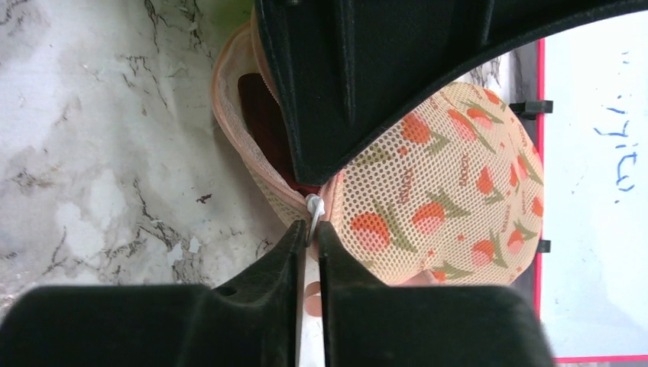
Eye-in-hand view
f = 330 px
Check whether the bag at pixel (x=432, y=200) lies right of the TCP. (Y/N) Y.
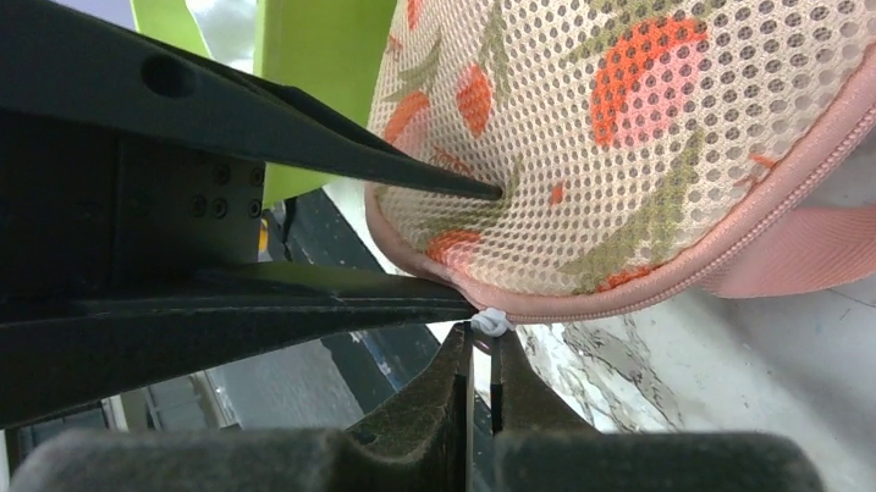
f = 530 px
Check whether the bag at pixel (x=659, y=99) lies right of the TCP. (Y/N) Y.
